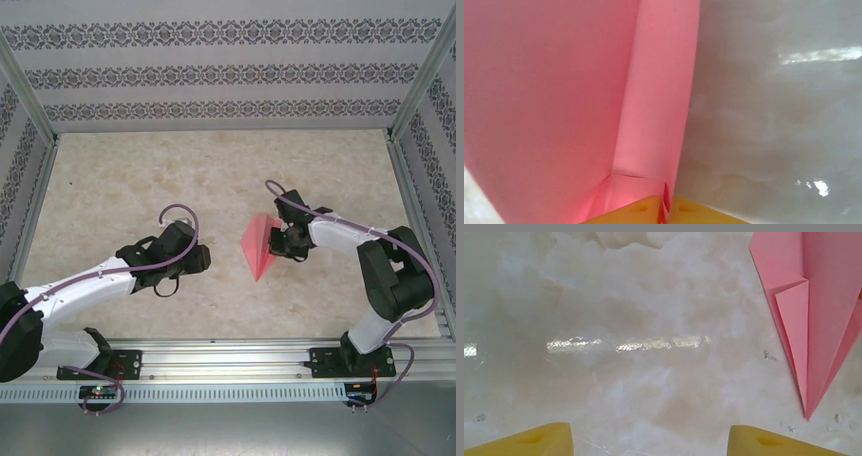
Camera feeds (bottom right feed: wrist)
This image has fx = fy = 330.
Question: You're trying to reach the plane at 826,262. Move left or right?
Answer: The plane at 826,262? right.

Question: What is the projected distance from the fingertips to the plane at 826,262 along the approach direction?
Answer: 15.5cm more.

